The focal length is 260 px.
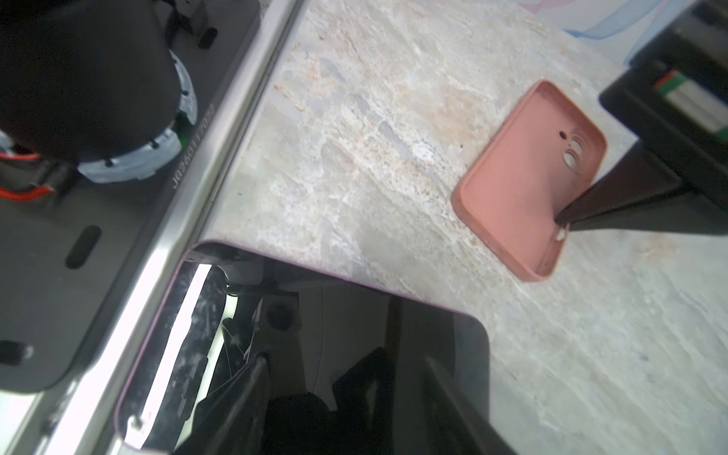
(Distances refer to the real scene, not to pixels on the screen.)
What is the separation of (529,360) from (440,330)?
0.06 metres

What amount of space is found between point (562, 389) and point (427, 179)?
0.13 metres

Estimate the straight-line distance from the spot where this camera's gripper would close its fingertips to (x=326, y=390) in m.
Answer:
0.02

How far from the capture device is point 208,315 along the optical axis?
0.338ft

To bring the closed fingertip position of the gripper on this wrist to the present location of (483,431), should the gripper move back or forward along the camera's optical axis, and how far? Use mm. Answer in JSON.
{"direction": "back", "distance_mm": 34}

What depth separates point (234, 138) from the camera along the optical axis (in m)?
0.13

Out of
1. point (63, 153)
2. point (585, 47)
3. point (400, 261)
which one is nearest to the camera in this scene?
point (63, 153)

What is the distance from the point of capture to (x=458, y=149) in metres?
0.17

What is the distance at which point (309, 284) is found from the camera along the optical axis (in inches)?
4.54

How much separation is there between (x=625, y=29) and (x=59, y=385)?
1.716ft

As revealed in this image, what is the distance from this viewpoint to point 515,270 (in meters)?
0.15

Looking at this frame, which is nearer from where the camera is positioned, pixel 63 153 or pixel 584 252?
pixel 63 153

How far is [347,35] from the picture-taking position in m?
0.17

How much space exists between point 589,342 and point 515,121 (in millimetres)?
149

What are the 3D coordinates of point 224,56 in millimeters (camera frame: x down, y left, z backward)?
(-84, 63, -133)

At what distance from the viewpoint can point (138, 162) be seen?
0.10 metres

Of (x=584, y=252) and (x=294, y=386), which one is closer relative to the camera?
(x=294, y=386)

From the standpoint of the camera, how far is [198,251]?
0.11 meters

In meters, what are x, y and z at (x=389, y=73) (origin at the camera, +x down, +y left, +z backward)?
(-0.099, -0.030, -0.174)

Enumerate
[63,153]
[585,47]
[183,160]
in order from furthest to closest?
[585,47], [183,160], [63,153]

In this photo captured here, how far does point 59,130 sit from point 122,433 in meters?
0.10

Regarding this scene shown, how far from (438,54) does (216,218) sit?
19.4 centimetres

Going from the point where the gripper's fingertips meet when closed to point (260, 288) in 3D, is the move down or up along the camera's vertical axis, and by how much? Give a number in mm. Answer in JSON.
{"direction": "up", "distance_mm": 26}

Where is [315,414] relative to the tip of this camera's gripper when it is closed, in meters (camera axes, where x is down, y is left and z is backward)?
(0.020, 0.011, -0.008)

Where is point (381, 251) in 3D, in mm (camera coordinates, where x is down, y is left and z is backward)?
(11, -19, -135)

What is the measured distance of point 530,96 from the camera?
0.684ft

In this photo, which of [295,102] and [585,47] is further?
[585,47]
